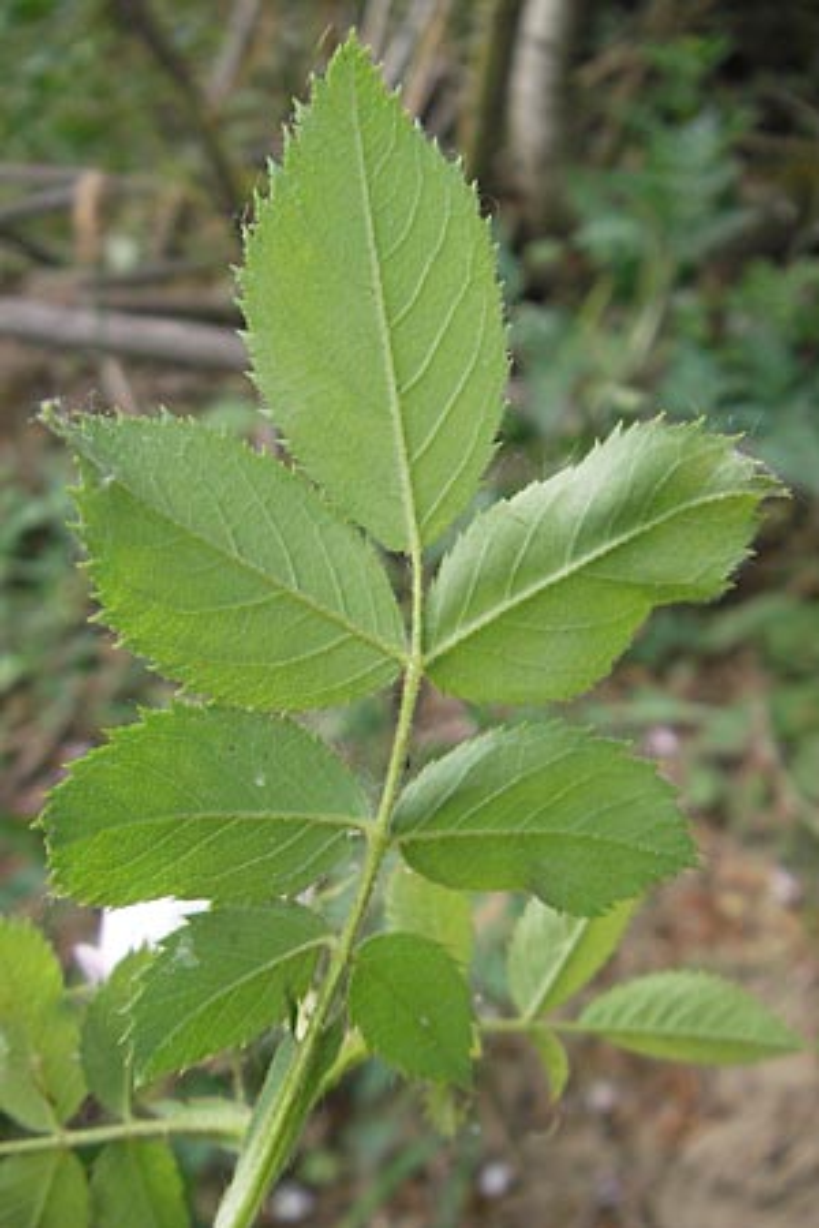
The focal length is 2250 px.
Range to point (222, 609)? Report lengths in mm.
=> Maybe 177 mm.
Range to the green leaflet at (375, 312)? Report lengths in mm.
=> Maybe 172 mm.
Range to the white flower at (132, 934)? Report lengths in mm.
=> Maybe 214 mm.
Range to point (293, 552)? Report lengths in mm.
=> Maybe 178 mm.
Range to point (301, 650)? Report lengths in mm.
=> Maybe 180 mm.
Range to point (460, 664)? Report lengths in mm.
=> Maybe 182 mm.
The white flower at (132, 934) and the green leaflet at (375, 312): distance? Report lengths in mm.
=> I get 72 mm.
